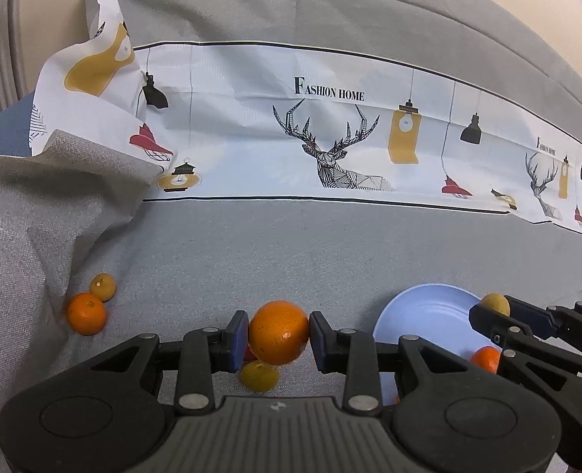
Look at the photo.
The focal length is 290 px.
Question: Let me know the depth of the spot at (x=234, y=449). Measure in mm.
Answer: About 44 mm from the camera.

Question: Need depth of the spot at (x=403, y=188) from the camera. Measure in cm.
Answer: Roughly 45.4 cm.

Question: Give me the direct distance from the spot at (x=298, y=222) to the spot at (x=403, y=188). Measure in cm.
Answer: Around 21.5 cm, point to point.

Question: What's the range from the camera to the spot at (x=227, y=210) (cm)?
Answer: 35.4 cm from the camera.

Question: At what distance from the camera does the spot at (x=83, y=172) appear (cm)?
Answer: Looks like 18.4 cm.

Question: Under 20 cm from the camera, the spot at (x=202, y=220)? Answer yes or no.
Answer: no

